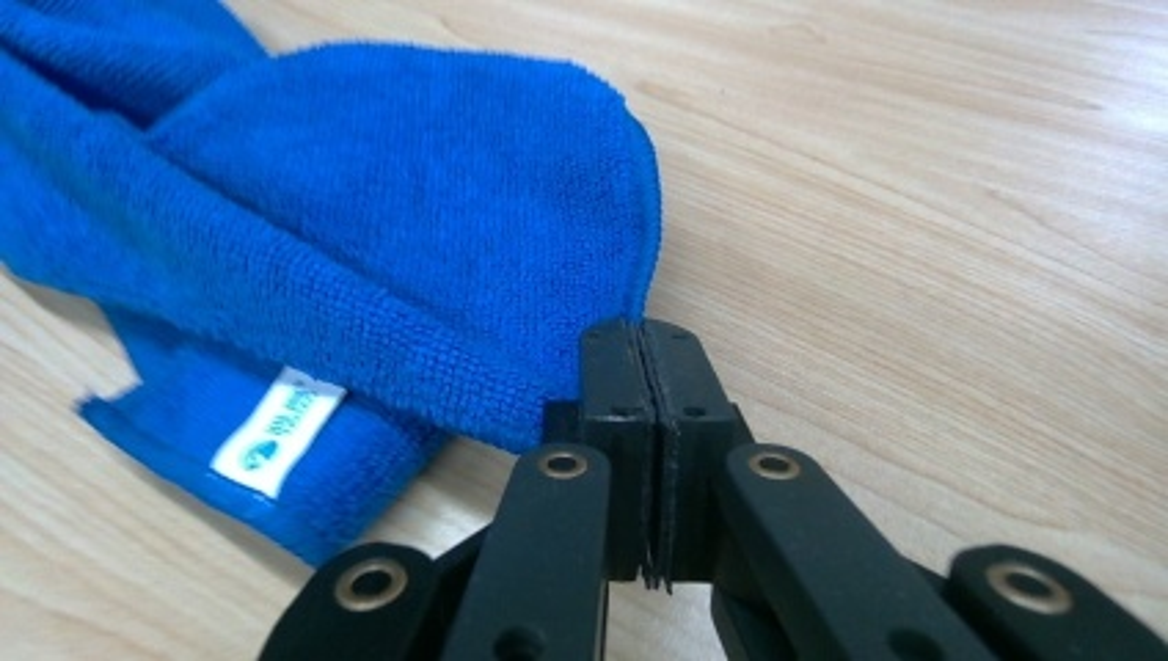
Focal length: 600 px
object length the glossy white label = 2.4 cm
